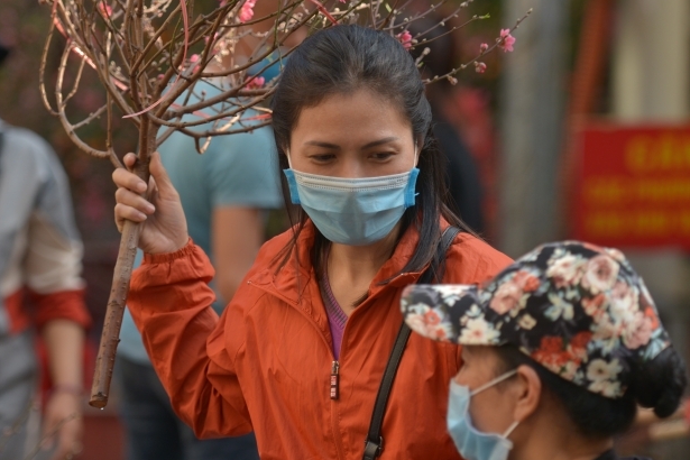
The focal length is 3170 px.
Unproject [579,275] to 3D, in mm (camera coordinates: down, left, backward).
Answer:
(55, -286, -3862)

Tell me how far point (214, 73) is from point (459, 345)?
33.7 inches

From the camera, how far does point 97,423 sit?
44.5 ft

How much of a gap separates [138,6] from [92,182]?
10429 millimetres

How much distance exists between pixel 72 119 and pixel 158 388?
24.4 feet

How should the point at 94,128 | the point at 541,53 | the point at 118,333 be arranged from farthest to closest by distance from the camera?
1. the point at 94,128
2. the point at 541,53
3. the point at 118,333

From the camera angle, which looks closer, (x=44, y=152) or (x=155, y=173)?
(x=155, y=173)

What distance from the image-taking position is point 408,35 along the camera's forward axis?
517 centimetres

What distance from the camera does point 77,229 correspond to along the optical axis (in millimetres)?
15233

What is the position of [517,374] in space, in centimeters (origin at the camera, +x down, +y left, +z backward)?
(18, -22, -400)

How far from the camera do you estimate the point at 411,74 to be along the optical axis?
466 cm

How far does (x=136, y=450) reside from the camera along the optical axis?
27.4ft

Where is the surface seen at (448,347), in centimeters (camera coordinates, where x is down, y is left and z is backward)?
(17, -15, -451)

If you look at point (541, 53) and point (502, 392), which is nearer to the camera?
point (502, 392)

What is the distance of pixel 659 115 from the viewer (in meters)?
14.2

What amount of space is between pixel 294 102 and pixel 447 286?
0.56 metres

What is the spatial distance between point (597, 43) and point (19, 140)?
6.04 meters

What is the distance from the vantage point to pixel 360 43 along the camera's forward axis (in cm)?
458

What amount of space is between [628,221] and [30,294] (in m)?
4.82

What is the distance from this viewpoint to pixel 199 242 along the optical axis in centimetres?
777

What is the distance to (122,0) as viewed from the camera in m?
5.39

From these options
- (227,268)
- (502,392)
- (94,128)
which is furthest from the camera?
(94,128)

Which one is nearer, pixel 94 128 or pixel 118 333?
pixel 118 333
